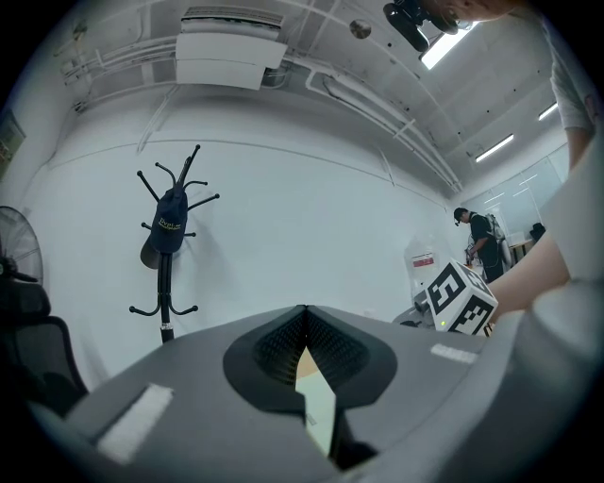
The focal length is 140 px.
nearest to cam (point 354,217|point 398,153)	point 354,217
point 431,204 depth from viewpoint (cm)	206
point 351,192 camera depth (cm)	117
Distance (point 431,204, point 249,228) (cm)	301
deeper of point 371,158 and point 278,322	point 371,158
lens-to-point 249,228 distance (cm)	76
dist point 351,192 to point 371,158 (cm)	87
